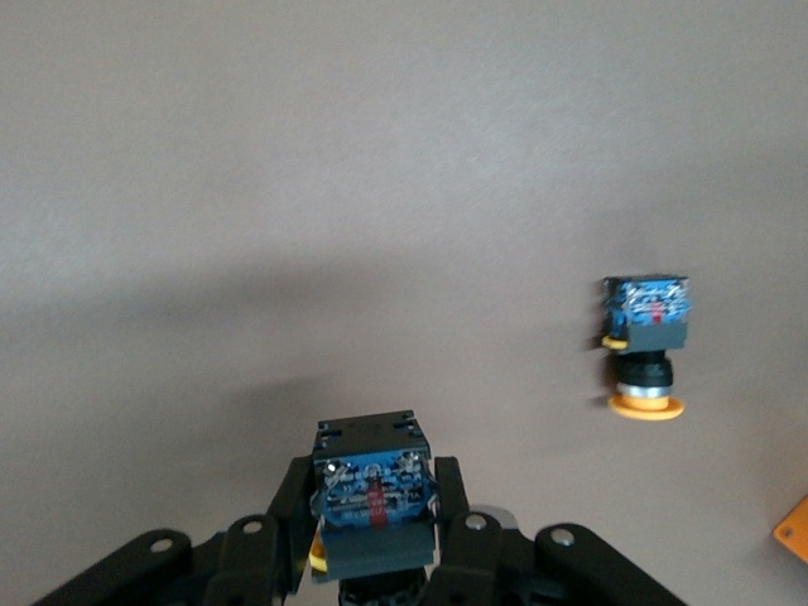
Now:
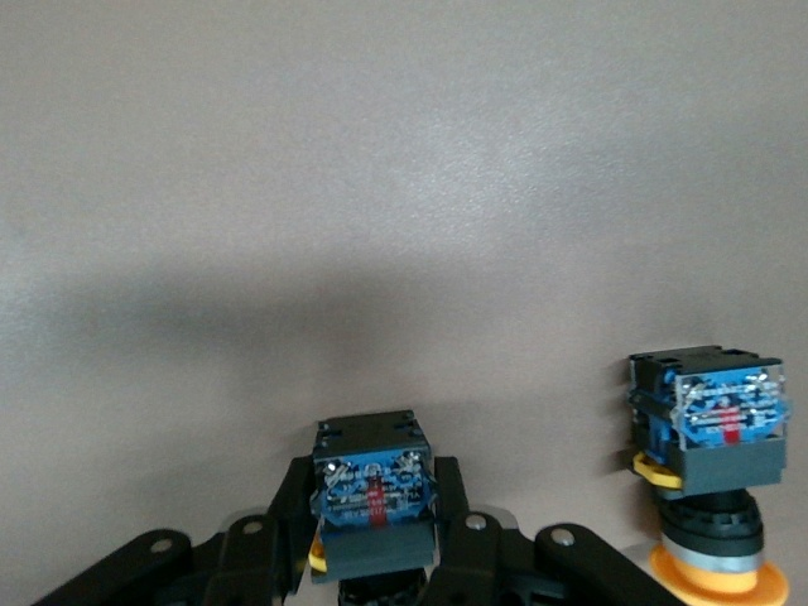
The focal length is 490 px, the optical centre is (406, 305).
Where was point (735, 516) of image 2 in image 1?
[656, 366]
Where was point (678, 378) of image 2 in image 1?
[628, 285]
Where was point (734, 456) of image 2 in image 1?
[657, 330]
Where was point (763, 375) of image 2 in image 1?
[678, 285]
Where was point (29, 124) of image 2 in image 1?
[266, 124]
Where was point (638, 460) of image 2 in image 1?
[605, 338]
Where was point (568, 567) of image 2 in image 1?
on the gripper
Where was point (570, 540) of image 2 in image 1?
on the gripper
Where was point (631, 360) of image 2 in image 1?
[606, 280]
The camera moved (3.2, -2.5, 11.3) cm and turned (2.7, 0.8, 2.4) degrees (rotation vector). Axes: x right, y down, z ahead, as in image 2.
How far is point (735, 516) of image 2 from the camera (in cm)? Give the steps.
Same point in image 1: (656, 366)
Lens distortion: small
Without the rotation = (656, 366) rotated by (-2.7, -0.8, -2.4) degrees = (652, 379)
Disparity in y = 379 - 516 = -137 px
Pixels from centre = 379 - 305 = 74 px
Depth = (focal length * move down - pixels from centre * move ahead) / disparity = (490 * (-2.5) - 74 * 11.3) / (-137) = (-1225 - 836.2) / (-137) = -2061.2 / (-137) = 15.0 cm
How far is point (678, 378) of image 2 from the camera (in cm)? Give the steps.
Same point in image 1: (628, 285)
Lens distortion: small
Without the rotation = (628, 285) rotated by (-2.7, -0.8, -2.4) degrees = (619, 299)
Disparity in y = 299 - 378 = -79 px
Pixels from centre = 299 - 305 = -6 px
Depth = (focal length * move down - pixels from centre * move ahead) / disparity = (490 * (-2.5) - (-6) * 11.3) / (-79) = (-1225 - (-67.8)) / (-79) = -1157.2 / (-79) = 14.6 cm
